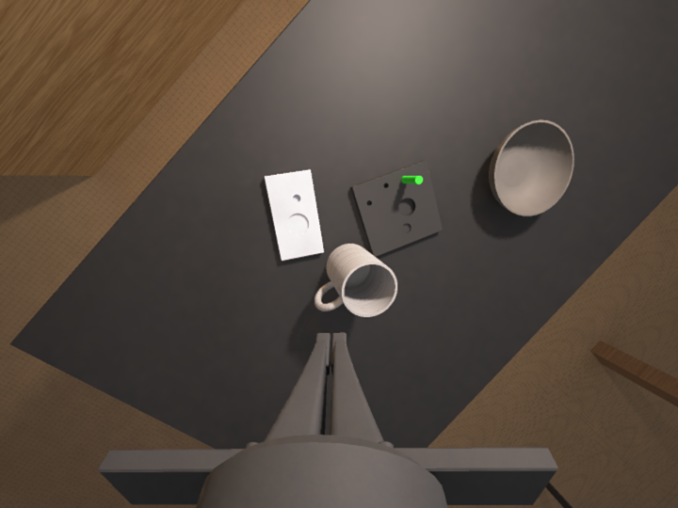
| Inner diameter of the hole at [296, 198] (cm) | 1.2 cm |
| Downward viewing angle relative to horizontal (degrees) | 71° |
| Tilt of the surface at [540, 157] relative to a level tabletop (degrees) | 38° |
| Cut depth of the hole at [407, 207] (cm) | 1.0 cm |
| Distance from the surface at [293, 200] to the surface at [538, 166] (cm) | 41.6 cm |
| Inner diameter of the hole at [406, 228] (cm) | 1.6 cm |
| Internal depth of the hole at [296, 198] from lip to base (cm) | 0.7 cm |
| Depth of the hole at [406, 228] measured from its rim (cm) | 0.4 cm |
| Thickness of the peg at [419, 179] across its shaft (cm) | 1.1 cm |
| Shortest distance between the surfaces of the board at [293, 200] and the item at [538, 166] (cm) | 27.2 cm |
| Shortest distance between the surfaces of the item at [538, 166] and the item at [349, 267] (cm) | 21.2 cm |
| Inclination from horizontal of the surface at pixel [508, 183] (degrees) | 1° |
